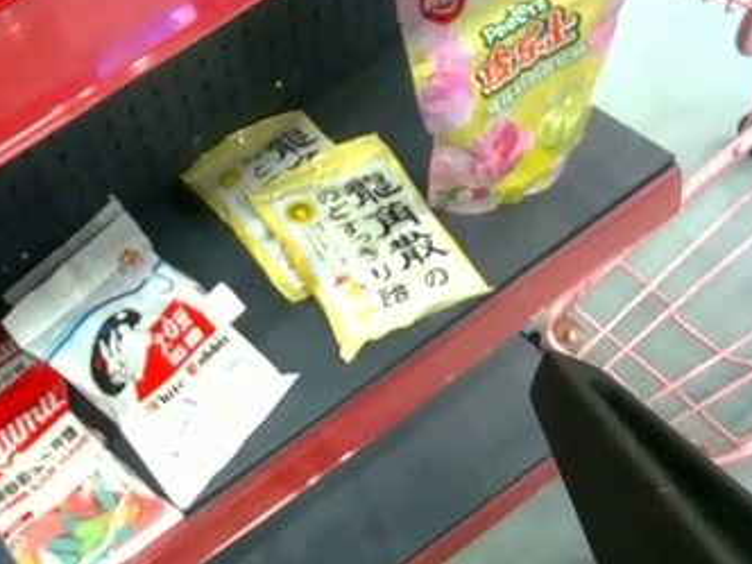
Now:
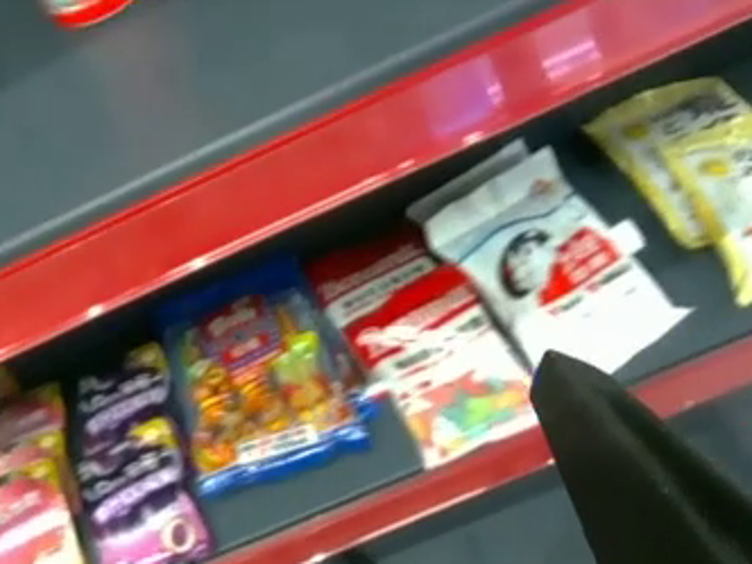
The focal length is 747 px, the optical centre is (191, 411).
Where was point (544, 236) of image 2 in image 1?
[135, 317]
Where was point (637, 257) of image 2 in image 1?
[235, 325]
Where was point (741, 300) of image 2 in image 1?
[344, 355]
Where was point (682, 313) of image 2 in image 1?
[291, 379]
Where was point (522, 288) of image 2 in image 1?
[117, 382]
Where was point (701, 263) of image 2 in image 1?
[305, 318]
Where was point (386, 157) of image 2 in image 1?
out of view
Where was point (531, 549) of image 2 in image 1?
out of view
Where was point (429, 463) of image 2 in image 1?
out of view
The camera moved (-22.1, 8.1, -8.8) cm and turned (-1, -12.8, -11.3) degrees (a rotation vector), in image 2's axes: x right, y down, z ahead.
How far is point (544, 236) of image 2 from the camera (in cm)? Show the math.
Same point in image 1: (135, 317)
Lens distortion: small
Without the rotation = (135, 317) rotated by (1, 12.8, 11.3) degrees = (323, 310)
Shift in x = 323 - 544 = -221 px
Pixels from centre = 323 - 191 = 132 px
Depth = (focal length * move right - pixels from centre * move ahead) / shift = (747 * (-22.1) - 132 * (-8.8)) / (-221) = (-16508.7 - (-1161.6)) / (-221) = -15347.1 / (-221) = 69.4 cm
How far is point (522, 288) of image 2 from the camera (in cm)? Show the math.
Same point in image 1: (117, 382)
Lens distortion: small
Without the rotation = (117, 382) rotated by (1, 12.8, 11.3) degrees = (292, 371)
Shift in x = 292 - 522 = -230 px
Pixels from centre = 292 - 191 = 101 px
Depth = (focal length * move right - pixels from centre * move ahead) / shift = (747 * (-22.1) - 101 * (-8.8)) / (-230) = (-16508.7 - (-888.8)) / (-230) = -15619.9 / (-230) = 67.9 cm
